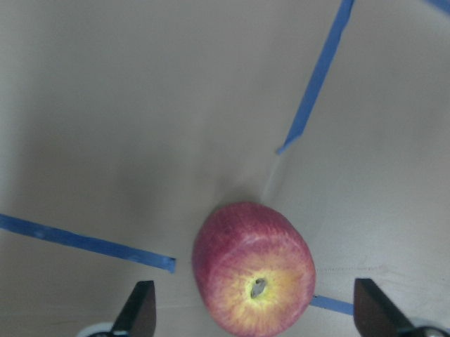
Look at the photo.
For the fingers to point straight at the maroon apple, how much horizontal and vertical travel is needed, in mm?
right by 2 millimetres; up by 6 millimetres
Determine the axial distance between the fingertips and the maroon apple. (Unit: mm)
13 millimetres
